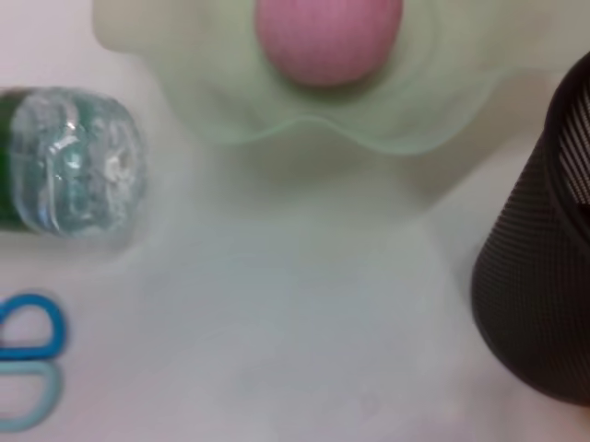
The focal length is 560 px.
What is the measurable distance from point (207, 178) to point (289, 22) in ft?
0.255

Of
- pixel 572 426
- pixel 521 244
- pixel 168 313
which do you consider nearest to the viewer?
pixel 521 244

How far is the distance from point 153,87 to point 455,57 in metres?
0.151

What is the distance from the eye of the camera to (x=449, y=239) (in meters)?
0.236

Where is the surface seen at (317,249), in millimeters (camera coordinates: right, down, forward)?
(7, 11, 239)

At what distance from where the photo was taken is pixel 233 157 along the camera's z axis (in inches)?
10.37

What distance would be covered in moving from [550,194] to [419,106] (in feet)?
0.451

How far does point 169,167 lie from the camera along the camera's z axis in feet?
0.866

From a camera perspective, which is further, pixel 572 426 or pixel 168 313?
pixel 168 313

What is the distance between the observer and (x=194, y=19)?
27.5 cm

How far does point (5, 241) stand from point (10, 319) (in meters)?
0.038

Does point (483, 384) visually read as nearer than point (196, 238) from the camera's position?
Yes

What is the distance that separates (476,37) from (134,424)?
232mm

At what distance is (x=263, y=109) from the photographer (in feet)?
0.877

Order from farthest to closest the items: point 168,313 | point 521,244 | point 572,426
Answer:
point 168,313 > point 572,426 > point 521,244

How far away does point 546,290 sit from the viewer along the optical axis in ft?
0.502

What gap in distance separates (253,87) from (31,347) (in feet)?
0.496

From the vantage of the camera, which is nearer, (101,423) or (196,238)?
(101,423)

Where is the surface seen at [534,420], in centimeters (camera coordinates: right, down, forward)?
(8.4, 7.1, 20.3)

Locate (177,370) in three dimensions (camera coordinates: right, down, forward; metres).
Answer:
(-0.049, 0.059, 0.222)

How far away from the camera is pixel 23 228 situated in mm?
220

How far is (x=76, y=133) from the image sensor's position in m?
0.211

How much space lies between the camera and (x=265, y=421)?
211 mm
